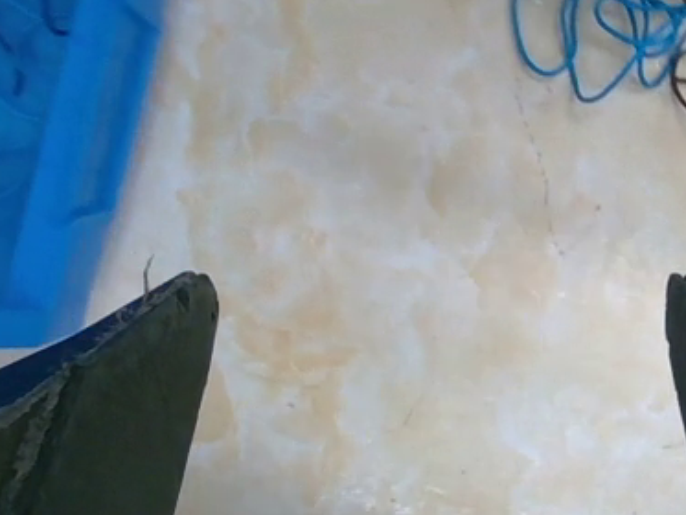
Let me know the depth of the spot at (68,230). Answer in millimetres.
259
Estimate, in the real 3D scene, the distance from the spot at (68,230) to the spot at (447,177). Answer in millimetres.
131
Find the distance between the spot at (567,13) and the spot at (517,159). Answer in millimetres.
58
